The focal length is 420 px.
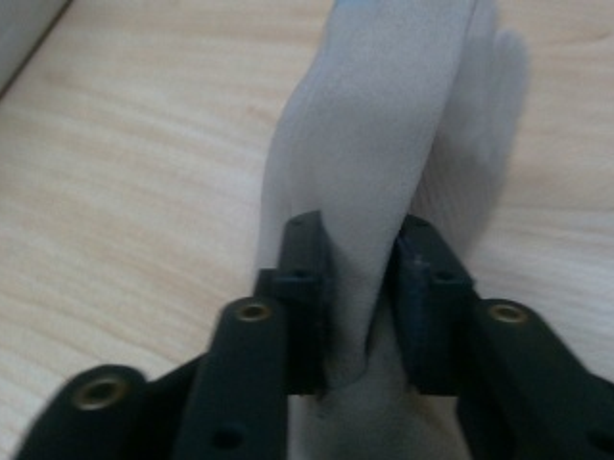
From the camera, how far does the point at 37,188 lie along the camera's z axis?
0.576ft

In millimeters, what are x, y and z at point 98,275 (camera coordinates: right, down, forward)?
(-76, 16, 152)

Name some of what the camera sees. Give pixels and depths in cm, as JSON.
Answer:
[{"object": "fabric", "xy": [369, 192], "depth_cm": 9.8}]

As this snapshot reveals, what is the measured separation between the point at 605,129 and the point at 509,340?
11.0 cm

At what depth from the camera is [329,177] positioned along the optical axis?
104mm

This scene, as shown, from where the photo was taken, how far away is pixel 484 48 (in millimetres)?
143

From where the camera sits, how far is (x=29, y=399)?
0.450ft

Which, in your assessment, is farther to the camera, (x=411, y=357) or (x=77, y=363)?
(x=77, y=363)

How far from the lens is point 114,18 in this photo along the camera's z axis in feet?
0.70

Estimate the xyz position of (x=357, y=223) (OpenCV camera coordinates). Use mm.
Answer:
(12, -2, 96)

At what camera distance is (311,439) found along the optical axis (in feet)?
0.30

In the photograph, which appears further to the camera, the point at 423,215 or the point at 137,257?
the point at 137,257

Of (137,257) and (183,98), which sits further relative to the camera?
(183,98)

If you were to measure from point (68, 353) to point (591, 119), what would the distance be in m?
0.19

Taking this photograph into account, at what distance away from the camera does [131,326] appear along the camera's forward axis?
0.14 metres

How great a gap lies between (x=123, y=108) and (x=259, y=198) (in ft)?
0.28

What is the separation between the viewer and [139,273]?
0.15m

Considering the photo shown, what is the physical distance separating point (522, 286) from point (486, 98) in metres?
0.06
